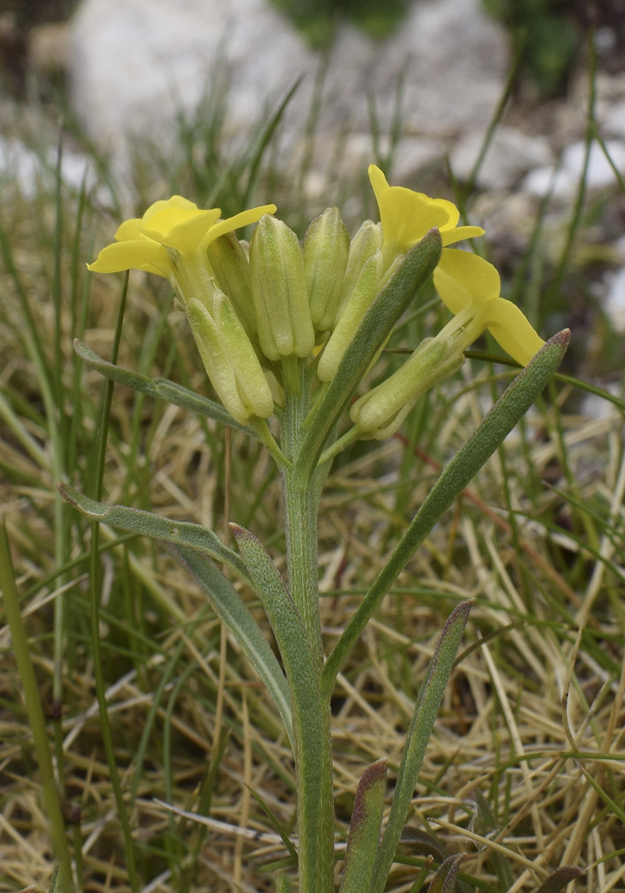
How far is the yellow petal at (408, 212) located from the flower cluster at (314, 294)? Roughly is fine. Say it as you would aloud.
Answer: nine millimetres
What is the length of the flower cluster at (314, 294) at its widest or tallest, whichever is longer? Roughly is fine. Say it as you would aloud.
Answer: thirty-four millimetres
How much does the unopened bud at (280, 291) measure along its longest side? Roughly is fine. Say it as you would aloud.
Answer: ten millimetres
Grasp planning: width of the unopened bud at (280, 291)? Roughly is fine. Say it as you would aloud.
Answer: four millimetres
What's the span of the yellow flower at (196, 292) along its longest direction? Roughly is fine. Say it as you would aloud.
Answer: seventeen millimetres
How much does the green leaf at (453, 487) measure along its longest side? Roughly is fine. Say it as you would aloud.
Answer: thirty millimetres
